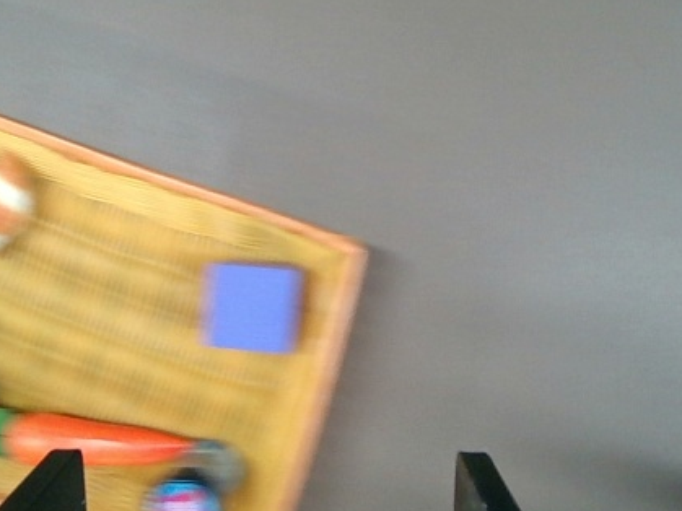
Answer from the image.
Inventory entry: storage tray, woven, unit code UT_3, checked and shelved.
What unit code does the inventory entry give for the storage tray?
UT_3
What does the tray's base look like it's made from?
Woven wicker or a similar fibre
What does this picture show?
It shows a robot gripper's view of part of a tray of assorted small objects on a grey surface.
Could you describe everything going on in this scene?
A yellow woven tray with a raised rim sits on a plain grey surface, holding a blue block, an orange carrot with a green end, a brown and white rounded object and a small item with a colourful label. Two dark gripper fingers show at the bottom edge, and the picture is somewhat blurry.
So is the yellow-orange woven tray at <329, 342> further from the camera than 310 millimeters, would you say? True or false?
True
